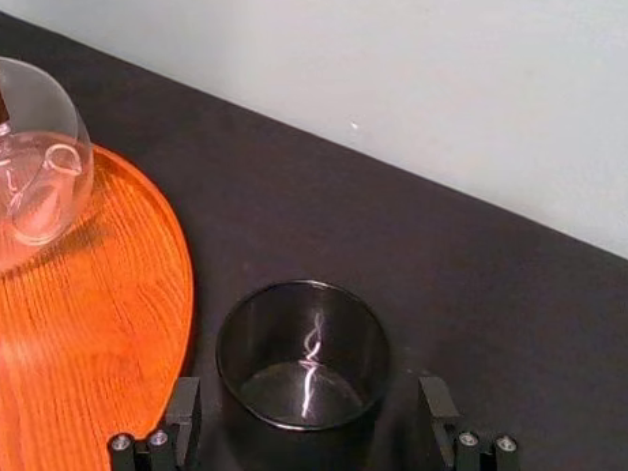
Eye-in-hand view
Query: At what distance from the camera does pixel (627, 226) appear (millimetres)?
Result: Somewhere near 321 mm.
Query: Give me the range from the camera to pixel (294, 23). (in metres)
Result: That's 0.364 m.
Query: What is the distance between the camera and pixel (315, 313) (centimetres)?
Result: Somewhere near 23.3 cm.
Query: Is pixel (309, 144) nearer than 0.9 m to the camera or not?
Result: yes
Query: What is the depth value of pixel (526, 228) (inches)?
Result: Roughly 13.4 in from the viewpoint.
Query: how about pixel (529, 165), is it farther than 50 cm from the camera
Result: no
